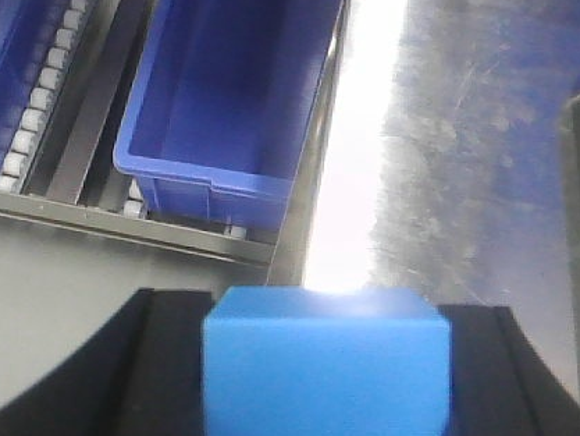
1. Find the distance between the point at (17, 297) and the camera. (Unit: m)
The depth is 1.042m.
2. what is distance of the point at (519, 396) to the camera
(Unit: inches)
The point at (519, 396) sits about 3.6in away.
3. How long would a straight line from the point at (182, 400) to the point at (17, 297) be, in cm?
Estimated: 103.3cm.
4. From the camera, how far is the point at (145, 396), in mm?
Around 88mm.
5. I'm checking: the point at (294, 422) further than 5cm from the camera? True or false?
True.
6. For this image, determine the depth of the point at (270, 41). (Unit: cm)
Roughly 102.2cm.
